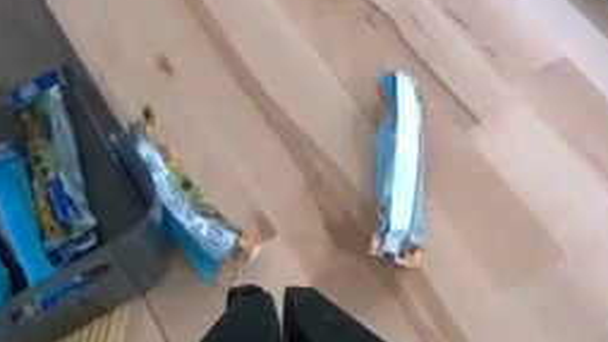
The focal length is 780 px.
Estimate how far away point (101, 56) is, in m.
0.552
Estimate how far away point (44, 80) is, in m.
0.510
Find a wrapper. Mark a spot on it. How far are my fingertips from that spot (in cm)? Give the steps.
Where the fingertips would meet: at (293, 329), depth ≈ 10.9 cm
Wrapper: at (400, 130), depth ≈ 45.0 cm
Ahead = object depth − fingertip depth = 45.0 − 10.9 = 34.1 cm
Right of the fingertips ≈ 9.5 cm
Down from the fingertips ≈ -5.7 cm
Distance = √(ahead² + right² + down²) = √(34.1² + 9.5² + (-5.7)²) = 35.9 cm
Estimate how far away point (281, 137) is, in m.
0.497
